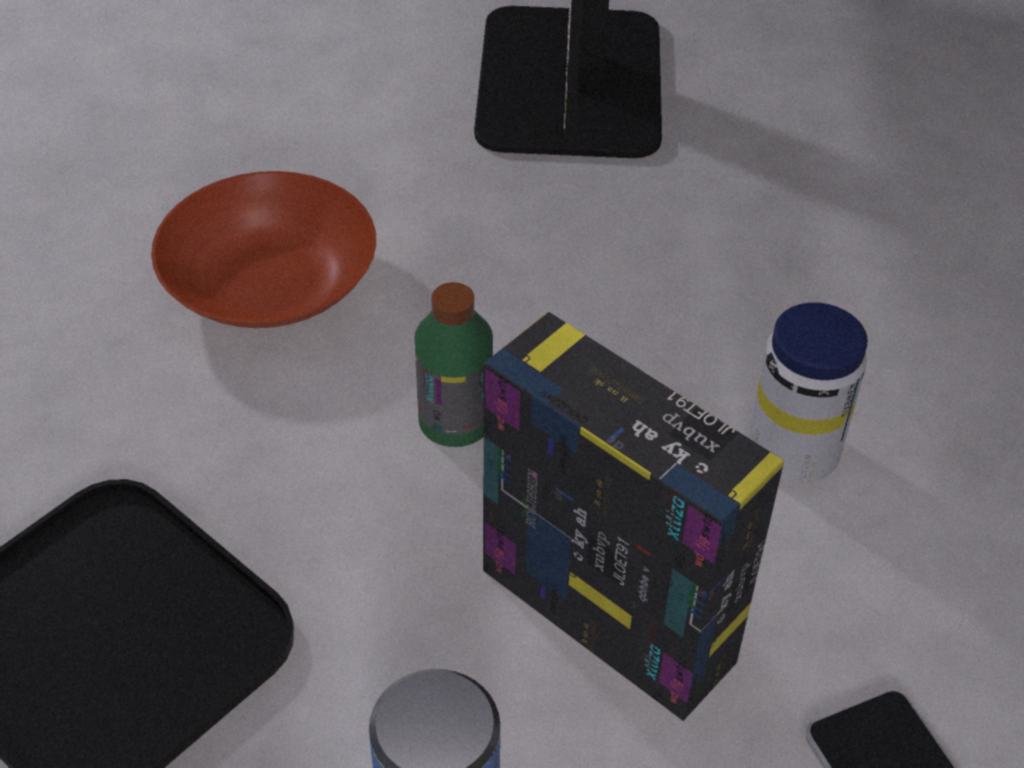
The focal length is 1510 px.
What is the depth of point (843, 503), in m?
1.09
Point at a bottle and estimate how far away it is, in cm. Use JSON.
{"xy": [452, 367], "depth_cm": 105.7}
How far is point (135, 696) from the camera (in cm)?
97.3
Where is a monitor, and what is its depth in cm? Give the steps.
Location: (538, 81)
Endpoints: (479, 79), (660, 79)
Size in pixels = 660 - 479 = 181 px
Actual size ≈ 17.0 cm
Depth = focal length · actual size / size in pixels = 1510 · 17.0 / 181 = 141.8 cm
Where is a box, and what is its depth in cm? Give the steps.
Location: (622, 510)
Endpoints: (483, 432), (751, 601)
Size in pixels = √((751 - 483)² + (601 - 432)²) = 317 px
Actual size ≈ 19.6 cm
Depth = focal length · actual size / size in pixels = 1510 · 19.6 / 317 = 93.4 cm
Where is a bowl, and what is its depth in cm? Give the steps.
Location: (264, 248)
Endpoints: (152, 249), (375, 249)
Size in pixels = 375 - 152 = 223 px
Actual size ≈ 17.8 cm
Depth = focal length · actual size / size in pixels = 1510 · 17.8 / 223 = 120.5 cm
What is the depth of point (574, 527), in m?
0.92
